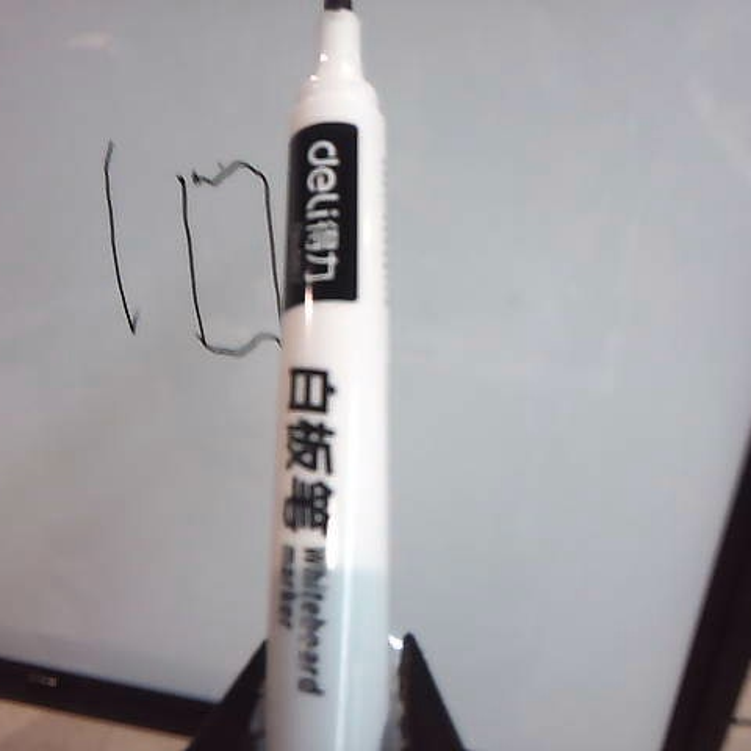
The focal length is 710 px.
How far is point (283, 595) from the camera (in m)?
0.083
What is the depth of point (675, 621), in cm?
48.3
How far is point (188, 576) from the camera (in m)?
0.568
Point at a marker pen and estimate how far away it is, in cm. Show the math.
Pixel: (330, 391)
Endpoints: (284, 374), (388, 378)
Size in the image = √((388 - 284)² + (378 - 374)²) = 104 px
Actual size ≈ 1.4 cm
Distance from the camera = focal length · actual size / size in the image = 710 · 1.4 / 104 = 9.6 cm
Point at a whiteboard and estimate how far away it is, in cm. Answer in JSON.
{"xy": [574, 312], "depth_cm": 39.7}
